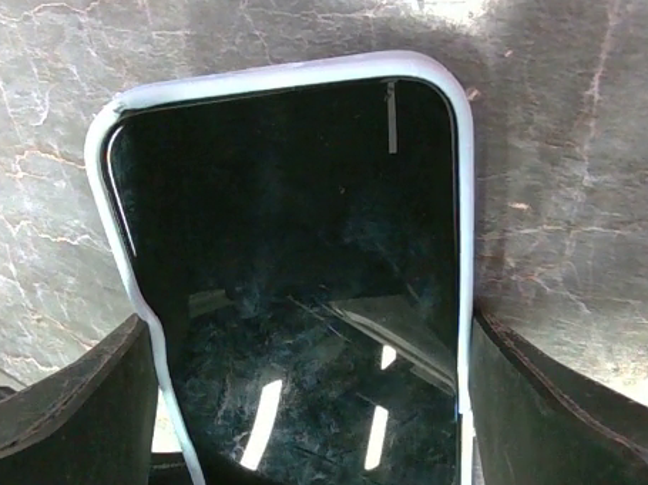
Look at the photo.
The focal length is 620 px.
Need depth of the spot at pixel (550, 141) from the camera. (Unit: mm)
121 millimeters
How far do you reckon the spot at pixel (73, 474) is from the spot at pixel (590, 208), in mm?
104 millimeters
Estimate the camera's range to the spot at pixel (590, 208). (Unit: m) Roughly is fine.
0.12 meters
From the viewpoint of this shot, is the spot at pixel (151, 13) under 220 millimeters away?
yes
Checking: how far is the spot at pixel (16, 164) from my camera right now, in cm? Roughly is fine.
22 centimeters
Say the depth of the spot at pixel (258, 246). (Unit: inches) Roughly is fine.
5 inches
